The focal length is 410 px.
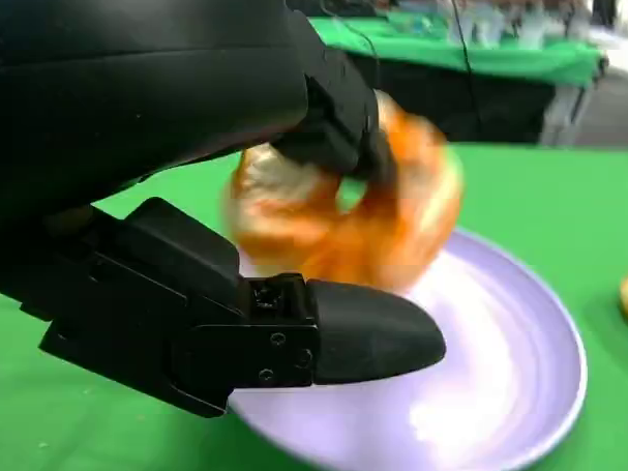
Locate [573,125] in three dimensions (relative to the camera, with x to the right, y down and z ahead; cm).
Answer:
(55.7, -23.7, 86.2)

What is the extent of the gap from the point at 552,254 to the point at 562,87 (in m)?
0.69

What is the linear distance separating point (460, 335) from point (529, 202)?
223mm

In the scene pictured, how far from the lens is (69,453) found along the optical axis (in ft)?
0.55

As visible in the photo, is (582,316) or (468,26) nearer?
(582,316)

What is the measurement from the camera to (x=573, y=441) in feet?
0.58

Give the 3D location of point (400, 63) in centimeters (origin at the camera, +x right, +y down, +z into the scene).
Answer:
(17.3, -34.4, 80.6)

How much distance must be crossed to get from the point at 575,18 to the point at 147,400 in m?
1.21

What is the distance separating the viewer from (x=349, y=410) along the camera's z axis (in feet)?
0.61

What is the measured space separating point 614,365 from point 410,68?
0.72 meters

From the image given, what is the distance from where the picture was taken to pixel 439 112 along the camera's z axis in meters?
0.86

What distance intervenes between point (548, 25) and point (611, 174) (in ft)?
2.02

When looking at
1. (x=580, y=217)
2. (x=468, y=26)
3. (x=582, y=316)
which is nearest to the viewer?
(x=582, y=316)

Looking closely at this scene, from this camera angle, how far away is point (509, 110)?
33.48 inches

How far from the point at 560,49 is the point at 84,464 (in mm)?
1008

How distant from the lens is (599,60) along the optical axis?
2.647 ft

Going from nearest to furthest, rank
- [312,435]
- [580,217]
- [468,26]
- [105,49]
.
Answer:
[105,49]
[312,435]
[580,217]
[468,26]

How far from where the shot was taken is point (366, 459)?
6.47 inches

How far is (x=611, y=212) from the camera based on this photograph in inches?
14.84

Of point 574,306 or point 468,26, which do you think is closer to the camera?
point 574,306

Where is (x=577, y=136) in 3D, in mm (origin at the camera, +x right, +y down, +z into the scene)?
(576, -218, 878)

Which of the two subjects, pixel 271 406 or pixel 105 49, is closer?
pixel 105 49

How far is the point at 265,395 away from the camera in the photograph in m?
0.18
